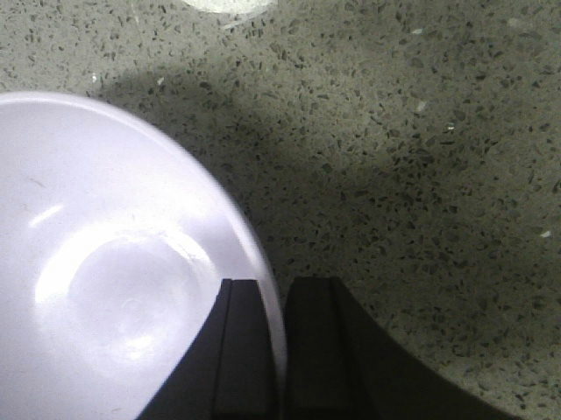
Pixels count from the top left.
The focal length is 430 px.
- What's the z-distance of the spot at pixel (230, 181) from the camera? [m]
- 0.159 m
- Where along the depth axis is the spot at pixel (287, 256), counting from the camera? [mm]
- 155 mm
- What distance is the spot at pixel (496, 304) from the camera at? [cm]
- 14.1 cm
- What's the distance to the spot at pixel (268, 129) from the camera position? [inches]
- 6.2 in
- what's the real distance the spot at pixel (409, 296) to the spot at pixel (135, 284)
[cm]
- 9.5 cm
